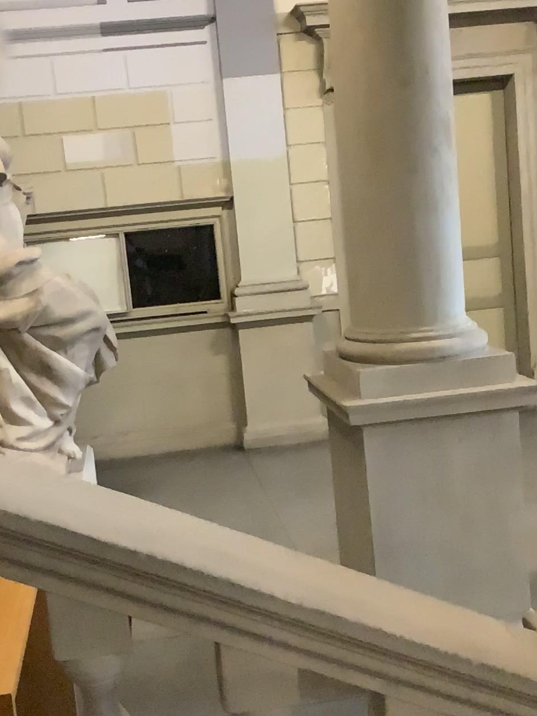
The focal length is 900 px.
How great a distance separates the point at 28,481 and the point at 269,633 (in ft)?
1.56

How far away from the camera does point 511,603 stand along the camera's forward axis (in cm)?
429

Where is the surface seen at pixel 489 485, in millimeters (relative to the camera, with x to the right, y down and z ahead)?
(1008, 578, 4186)

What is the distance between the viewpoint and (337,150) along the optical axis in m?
4.03

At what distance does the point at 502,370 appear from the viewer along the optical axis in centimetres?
412

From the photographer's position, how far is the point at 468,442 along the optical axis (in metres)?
4.13

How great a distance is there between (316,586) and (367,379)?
8.22 ft

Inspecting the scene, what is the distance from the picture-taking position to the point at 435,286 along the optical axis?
409 cm

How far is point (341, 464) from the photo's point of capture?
405cm

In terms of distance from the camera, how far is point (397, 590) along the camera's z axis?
5.40 ft

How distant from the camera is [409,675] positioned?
5.13ft

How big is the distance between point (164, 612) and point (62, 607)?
6.5 inches

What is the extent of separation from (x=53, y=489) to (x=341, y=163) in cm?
283

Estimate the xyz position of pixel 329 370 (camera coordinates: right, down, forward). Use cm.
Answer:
(27, 6, 408)

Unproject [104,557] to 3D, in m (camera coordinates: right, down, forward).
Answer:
(-0.26, 0.31, 1.41)

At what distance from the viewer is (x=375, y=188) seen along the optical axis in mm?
4047

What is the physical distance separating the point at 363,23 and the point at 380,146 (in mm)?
535
